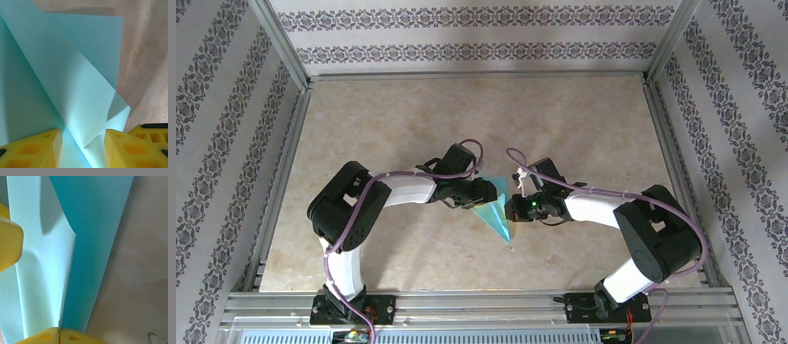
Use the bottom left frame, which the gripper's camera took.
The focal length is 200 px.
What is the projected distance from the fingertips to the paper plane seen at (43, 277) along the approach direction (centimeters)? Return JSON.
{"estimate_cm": 2.2}

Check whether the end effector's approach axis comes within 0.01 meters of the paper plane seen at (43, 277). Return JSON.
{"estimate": false}

